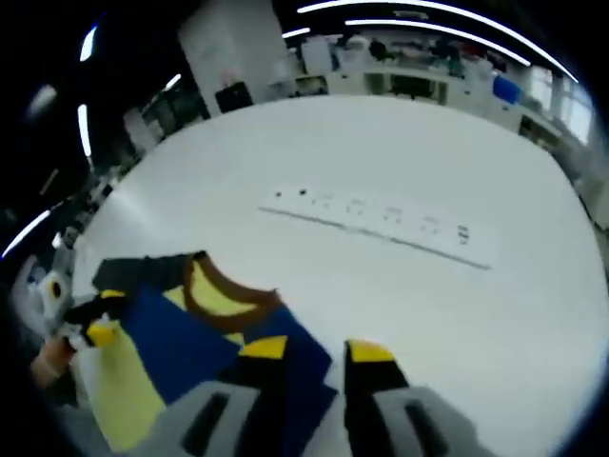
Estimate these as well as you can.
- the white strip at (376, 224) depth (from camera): 207 millimetres
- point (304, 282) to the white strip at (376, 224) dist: 97 millimetres
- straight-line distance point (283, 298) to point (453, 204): 229 millimetres
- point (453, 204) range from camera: 202 millimetres
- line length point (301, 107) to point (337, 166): 456 millimetres
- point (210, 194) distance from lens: 320 millimetres
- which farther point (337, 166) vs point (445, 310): point (337, 166)
